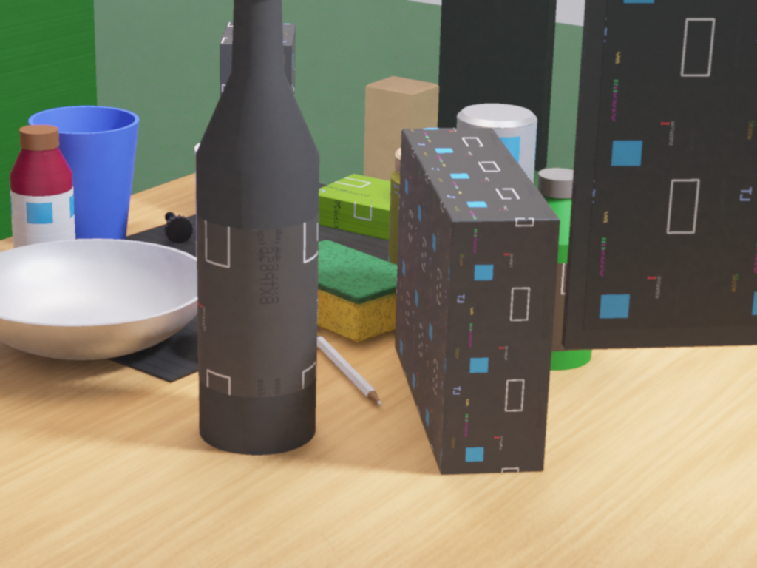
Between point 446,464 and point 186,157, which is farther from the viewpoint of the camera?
point 186,157

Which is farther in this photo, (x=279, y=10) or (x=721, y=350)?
(x=721, y=350)

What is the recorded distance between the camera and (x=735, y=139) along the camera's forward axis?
84.3 cm

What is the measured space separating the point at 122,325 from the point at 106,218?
0.278 metres

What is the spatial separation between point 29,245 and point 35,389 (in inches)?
6.67

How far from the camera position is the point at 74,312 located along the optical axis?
4.127 feet

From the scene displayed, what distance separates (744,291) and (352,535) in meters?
0.264

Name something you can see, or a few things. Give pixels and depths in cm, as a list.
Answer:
- bolt [177,228]: 142.1 cm
- pencil [347,370]: 116.8 cm

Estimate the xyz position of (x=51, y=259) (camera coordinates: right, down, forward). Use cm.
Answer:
(-25.1, -1.8, 128.0)

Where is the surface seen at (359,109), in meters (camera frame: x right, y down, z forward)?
(-0.055, -0.514, 4.917)

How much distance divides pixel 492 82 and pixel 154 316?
3286 mm

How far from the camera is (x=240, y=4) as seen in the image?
3.222 feet

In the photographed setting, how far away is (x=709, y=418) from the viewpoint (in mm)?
1124

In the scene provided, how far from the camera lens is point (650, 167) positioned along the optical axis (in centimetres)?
84.3

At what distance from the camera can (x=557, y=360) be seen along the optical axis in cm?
119.1

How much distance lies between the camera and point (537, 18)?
4225 mm

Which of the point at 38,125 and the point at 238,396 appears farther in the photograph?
the point at 38,125

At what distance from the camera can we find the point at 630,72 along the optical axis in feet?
2.704
